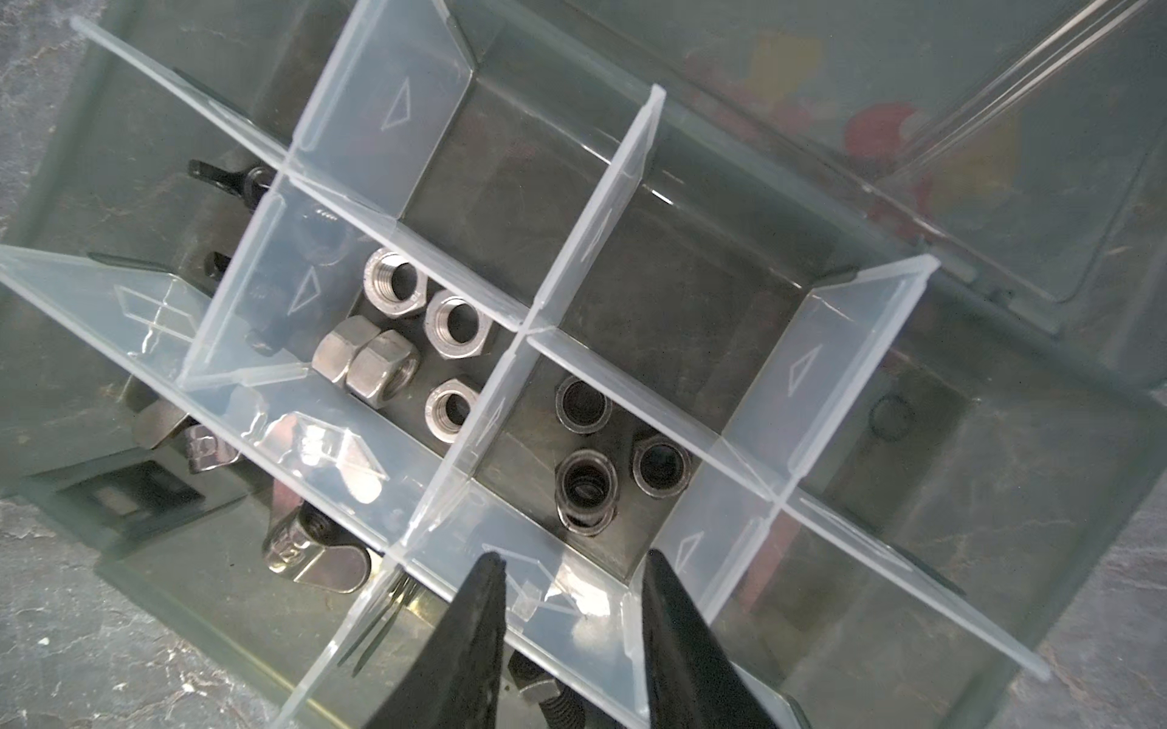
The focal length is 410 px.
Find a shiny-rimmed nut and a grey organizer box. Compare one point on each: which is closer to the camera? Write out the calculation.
Shiny-rimmed nut: at (386, 266), depth ≈ 15.3 cm
Grey organizer box: at (812, 388), depth ≈ 10.9 cm
Comparison: 10.9 < 15.3
Closer to the camera: grey organizer box
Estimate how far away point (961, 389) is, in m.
0.143
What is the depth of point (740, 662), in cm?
15.5
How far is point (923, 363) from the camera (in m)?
0.143
